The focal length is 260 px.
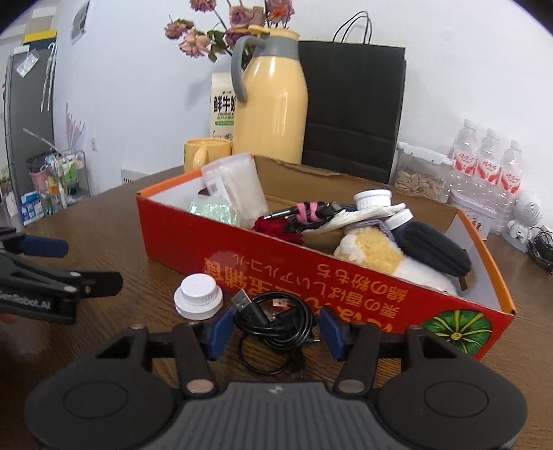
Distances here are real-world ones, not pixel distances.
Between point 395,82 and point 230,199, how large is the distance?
39.4 cm

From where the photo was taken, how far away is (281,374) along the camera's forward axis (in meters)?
0.157

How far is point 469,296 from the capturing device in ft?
0.602

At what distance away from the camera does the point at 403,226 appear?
212mm

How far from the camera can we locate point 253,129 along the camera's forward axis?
0.422 m

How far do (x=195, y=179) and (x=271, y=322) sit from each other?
209mm

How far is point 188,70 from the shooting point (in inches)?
28.01

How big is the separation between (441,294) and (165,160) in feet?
3.480

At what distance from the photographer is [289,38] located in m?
0.351

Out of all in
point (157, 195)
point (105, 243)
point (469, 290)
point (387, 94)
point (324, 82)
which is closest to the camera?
point (469, 290)

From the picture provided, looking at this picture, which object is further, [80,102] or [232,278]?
[80,102]

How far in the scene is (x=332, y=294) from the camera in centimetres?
16.6

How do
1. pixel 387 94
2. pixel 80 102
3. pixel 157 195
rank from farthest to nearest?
pixel 80 102 → pixel 387 94 → pixel 157 195

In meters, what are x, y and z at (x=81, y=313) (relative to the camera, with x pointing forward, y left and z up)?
(0.174, 0.173, -0.056)

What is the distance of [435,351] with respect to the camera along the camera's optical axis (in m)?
0.071

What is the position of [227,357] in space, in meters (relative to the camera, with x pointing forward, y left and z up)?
(0.166, 0.034, -0.075)

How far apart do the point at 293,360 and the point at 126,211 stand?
1.111 ft

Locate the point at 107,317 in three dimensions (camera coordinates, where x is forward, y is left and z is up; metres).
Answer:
(0.177, 0.143, -0.057)

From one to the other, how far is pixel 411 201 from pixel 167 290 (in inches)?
12.68

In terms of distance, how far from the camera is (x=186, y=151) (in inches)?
17.67

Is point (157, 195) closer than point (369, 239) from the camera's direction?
No

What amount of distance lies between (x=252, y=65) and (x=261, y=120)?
0.111m

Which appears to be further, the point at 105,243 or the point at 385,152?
the point at 385,152
